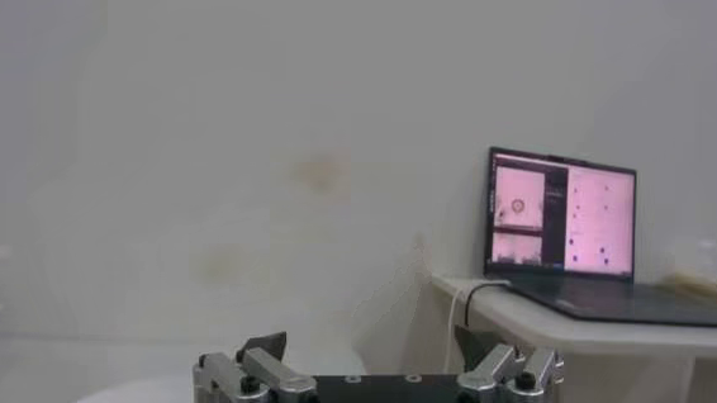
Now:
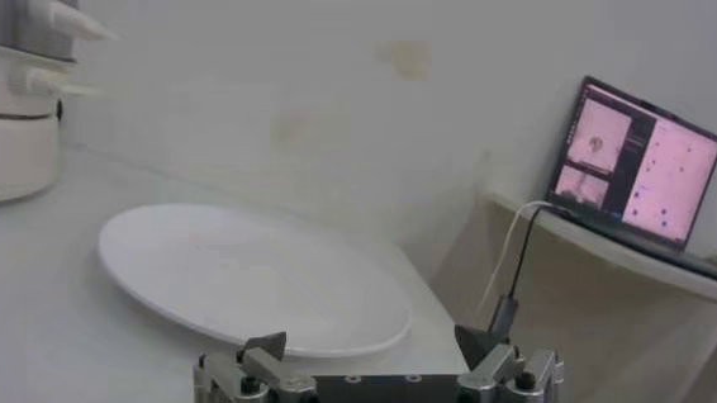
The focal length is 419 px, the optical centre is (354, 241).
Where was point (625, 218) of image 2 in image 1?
[567, 266]
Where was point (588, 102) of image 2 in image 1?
[499, 169]
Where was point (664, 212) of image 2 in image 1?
[602, 250]
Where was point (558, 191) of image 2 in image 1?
[494, 259]
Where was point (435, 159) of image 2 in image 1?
[368, 257]
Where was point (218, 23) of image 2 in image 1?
[129, 187]
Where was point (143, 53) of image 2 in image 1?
[62, 231]
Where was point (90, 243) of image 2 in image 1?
out of view
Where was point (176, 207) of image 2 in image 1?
[100, 394]
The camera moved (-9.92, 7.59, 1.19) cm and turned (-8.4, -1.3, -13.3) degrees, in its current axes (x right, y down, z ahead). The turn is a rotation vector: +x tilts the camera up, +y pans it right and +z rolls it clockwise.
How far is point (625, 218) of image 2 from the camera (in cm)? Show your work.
Same point in image 1: (567, 266)
Lens distortion: small
With the camera's turn undone = (567, 266) rotated by (8.4, 1.3, 13.3) degrees = (573, 255)
Parallax in x = 573 - 625 = -52 px
Pixels from centre = 573 - 354 = 219 px
Depth = (focal length · move right - pixels from centre · move ahead) / parallax = (419 · (-9.92) - 219 · 1.19) / (-52) = (-4156.48 - 260.61) / (-52) = -4417.09 / (-52) = 84.9 cm
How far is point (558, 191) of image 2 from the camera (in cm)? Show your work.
Same point in image 1: (494, 259)
Lens distortion: small
With the camera's turn undone = (494, 259) rotated by (8.4, 1.3, 13.3) degrees = (504, 231)
Parallax in x = 504 - 558 = -54 px
Pixels from centre = 504 - 354 = 150 px
Depth = (focal length · move right - pixels from centre · move ahead) / parallax = (419 · (-9.92) - 150 · 1.19) / (-54) = (-4156.48 - 178.5) / (-54) = -4334.98 / (-54) = 80.3 cm
